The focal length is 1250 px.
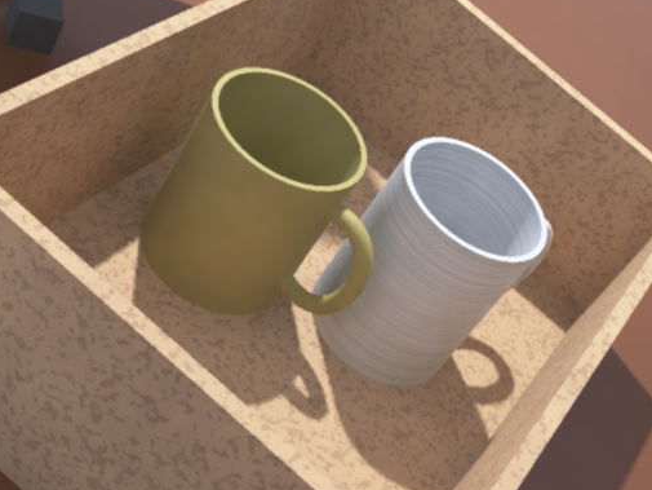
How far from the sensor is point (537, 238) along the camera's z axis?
648 mm

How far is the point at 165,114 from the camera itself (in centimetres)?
66.9

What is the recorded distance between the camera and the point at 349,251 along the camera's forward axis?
0.66 metres

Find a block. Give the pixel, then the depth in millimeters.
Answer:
(34, 18), 713 millimeters

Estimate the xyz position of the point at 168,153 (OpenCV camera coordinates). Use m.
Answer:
(-0.090, -0.052, 0.721)

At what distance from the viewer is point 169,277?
64.7 centimetres

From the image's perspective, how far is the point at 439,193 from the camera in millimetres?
691

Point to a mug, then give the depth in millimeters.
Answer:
(430, 264), 619 millimeters

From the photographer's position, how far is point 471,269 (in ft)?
2.02

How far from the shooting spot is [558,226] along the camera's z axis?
78.3cm

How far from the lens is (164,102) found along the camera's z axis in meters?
0.65

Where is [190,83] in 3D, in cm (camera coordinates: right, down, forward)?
(-7.2, -8.5, 66.6)

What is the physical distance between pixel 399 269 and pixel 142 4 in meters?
0.29
